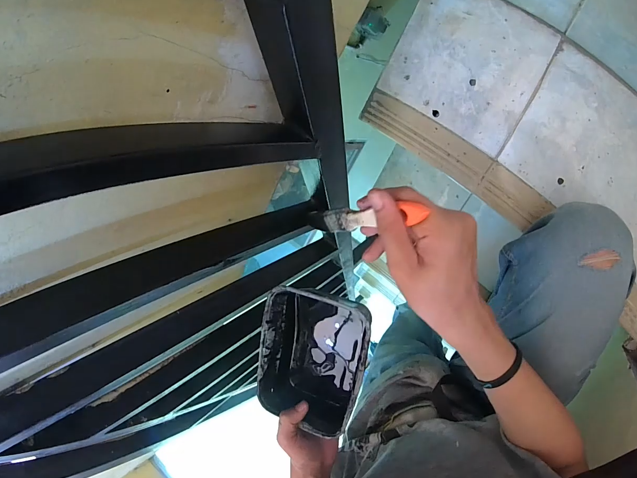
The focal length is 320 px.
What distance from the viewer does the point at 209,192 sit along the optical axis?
279 mm

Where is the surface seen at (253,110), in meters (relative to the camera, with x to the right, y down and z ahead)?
(-0.055, -0.106, 0.250)

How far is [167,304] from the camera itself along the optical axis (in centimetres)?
33.3

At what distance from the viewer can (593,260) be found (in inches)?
7.87

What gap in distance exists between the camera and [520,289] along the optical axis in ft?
0.934

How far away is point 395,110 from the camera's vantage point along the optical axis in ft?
1.367

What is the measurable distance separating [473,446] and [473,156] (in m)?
0.350

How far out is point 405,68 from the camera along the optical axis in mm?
385

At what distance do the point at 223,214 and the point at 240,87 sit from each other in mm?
142

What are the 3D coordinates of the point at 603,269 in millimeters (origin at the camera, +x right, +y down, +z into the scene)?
(243, 26, 196)

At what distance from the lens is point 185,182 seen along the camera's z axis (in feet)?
0.800

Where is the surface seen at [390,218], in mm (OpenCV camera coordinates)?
(54, -16, 239)

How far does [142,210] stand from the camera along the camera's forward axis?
0.221 meters

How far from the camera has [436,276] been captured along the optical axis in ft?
0.760

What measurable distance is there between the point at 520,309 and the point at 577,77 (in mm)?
294
